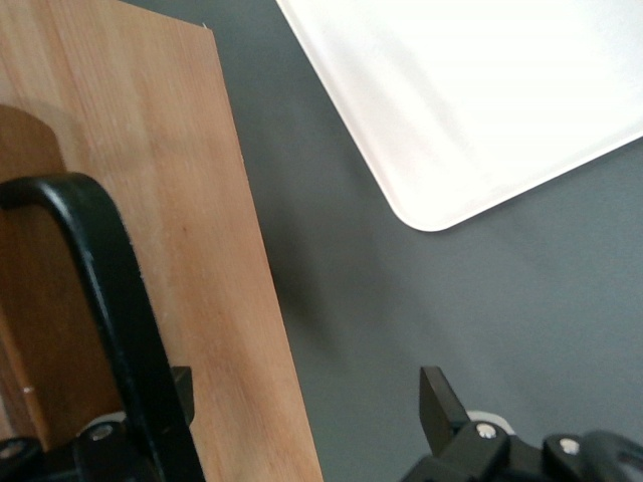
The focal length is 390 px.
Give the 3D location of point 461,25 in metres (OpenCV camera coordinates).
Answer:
(0.099, -0.159, 0.282)

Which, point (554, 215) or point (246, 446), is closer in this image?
point (246, 446)

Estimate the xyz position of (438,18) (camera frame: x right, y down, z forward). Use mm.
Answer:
(84, -167, 287)

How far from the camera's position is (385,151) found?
1.078ft

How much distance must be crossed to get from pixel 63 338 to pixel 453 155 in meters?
0.280

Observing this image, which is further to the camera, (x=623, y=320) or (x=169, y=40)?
(x=623, y=320)

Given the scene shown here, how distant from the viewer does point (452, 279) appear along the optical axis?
334 millimetres

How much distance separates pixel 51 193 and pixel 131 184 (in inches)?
2.06

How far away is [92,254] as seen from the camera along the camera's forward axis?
0.093 metres

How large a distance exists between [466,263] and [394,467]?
0.249 m

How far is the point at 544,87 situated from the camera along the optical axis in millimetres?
269

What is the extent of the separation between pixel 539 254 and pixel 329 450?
32.7cm

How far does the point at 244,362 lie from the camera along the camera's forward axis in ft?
0.591

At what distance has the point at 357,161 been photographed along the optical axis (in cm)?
34.4

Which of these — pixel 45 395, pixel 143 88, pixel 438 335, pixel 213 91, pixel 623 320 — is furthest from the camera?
pixel 438 335

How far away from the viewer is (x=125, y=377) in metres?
0.097

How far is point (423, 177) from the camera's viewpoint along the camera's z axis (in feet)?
1.053

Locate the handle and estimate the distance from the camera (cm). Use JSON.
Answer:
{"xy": [112, 302], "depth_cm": 9.5}
